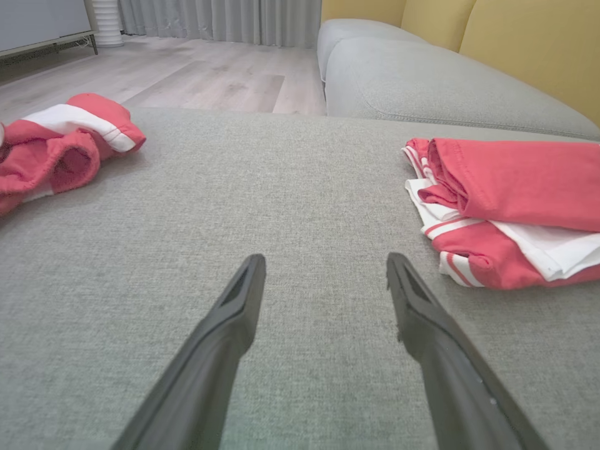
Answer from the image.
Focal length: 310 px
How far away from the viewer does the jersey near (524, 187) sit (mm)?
188 millimeters

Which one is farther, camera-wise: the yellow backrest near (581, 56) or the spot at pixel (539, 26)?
the spot at pixel (539, 26)

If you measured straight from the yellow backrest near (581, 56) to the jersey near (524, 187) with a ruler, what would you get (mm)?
882 millimeters

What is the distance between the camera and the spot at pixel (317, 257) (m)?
0.181 meters

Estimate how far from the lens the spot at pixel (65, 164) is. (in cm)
23.2 centimeters

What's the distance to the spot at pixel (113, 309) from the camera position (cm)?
15.5 centimeters

